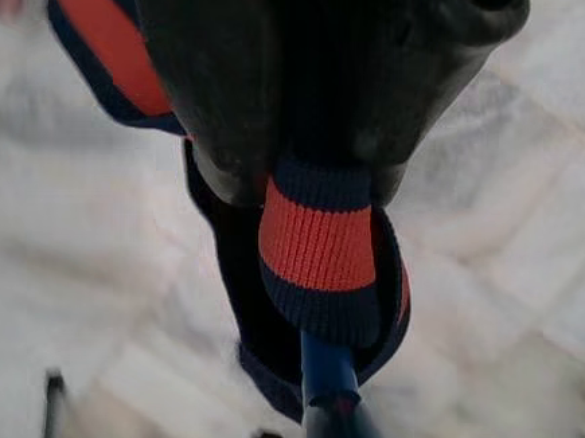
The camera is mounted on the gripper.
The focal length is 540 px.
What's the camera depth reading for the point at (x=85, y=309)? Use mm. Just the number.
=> 830
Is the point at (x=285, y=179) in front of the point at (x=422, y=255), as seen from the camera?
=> Yes.
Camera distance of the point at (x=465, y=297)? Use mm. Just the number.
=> 875
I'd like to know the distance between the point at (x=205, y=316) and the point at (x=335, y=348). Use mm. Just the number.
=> 789
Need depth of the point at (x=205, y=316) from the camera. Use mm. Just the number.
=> 848
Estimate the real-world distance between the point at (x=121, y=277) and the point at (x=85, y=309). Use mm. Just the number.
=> 86
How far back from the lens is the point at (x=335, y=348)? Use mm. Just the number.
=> 85
